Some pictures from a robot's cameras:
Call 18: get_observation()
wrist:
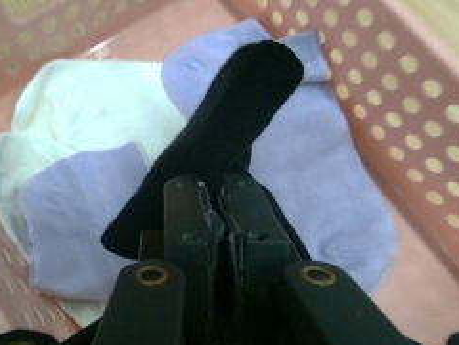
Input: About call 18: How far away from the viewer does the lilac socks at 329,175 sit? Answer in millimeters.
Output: 248 mm
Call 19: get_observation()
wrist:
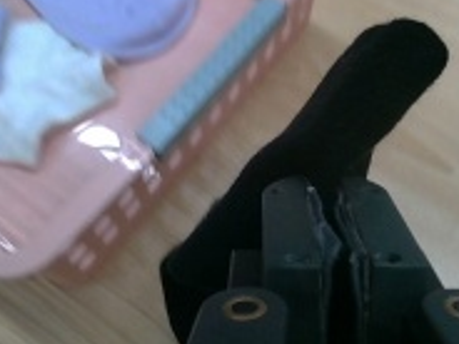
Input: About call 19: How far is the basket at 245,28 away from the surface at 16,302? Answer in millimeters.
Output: 166 mm
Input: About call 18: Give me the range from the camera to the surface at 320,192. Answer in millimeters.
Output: 244 mm
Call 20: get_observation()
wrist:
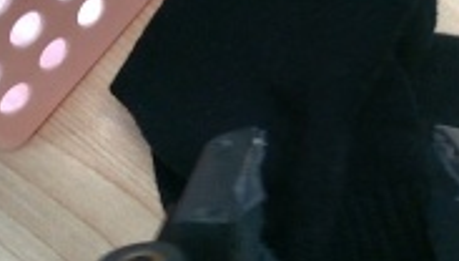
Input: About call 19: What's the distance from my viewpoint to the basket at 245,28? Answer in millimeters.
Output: 211 mm
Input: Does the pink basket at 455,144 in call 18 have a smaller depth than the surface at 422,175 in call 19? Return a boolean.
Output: true
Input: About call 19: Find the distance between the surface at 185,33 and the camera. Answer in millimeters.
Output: 307 mm
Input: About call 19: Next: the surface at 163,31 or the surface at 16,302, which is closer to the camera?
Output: the surface at 16,302
